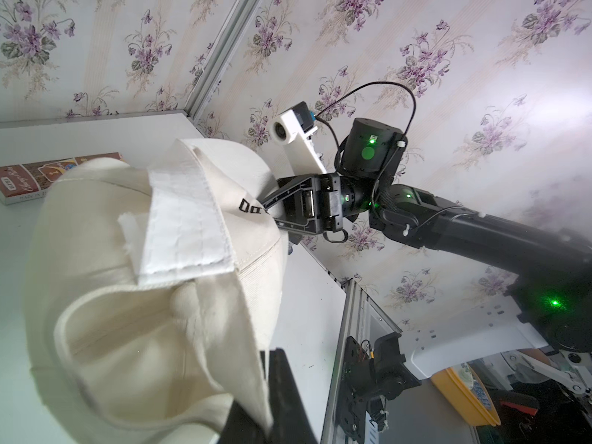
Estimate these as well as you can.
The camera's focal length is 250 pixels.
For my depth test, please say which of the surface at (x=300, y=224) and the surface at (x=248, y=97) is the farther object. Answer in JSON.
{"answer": "surface at (x=248, y=97)"}
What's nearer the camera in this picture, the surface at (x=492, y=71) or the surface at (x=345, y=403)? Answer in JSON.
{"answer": "surface at (x=345, y=403)"}
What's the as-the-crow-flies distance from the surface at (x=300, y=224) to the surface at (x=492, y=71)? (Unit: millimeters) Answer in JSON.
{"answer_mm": 618}
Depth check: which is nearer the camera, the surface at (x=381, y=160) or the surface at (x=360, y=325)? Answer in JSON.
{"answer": "surface at (x=381, y=160)"}
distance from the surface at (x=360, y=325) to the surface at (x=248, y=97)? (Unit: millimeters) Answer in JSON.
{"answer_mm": 700}
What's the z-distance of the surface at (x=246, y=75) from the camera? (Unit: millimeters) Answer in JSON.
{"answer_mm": 707}
